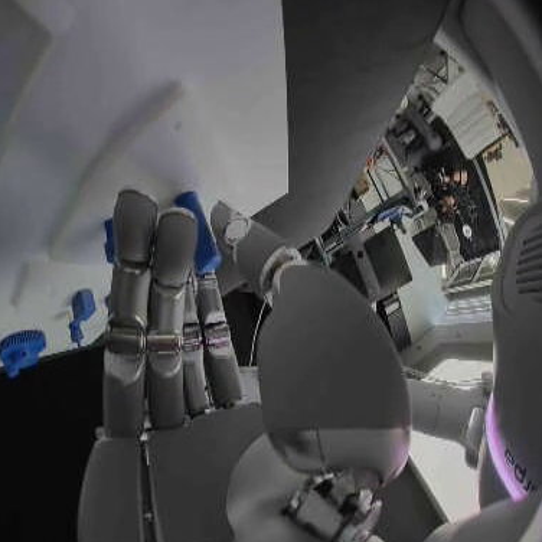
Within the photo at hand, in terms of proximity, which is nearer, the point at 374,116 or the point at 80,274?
the point at 80,274

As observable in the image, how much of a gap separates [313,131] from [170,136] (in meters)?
0.117

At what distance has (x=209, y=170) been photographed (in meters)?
0.116

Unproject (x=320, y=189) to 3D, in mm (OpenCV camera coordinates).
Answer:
(74, -95, 275)

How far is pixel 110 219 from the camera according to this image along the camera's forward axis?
0.283 feet

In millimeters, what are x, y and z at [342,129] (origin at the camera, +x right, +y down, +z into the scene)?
(69, -107, 163)

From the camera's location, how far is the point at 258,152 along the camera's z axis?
0.129m

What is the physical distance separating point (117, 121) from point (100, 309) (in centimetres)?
19.7

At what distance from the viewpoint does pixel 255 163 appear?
13.9 centimetres

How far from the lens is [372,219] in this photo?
105.9cm

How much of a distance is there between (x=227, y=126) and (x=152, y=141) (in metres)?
0.040

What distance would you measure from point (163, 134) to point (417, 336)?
3.981 meters

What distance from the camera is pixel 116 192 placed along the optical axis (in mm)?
79

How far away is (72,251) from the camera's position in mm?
83

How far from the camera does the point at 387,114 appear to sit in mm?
168

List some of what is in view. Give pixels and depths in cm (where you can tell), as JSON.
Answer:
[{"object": "small peg", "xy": [81, 304], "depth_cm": 10.9}, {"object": "blue gear", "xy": [20, 348]}]

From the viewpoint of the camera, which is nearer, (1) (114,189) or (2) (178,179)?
(1) (114,189)

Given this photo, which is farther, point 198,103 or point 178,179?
point 178,179
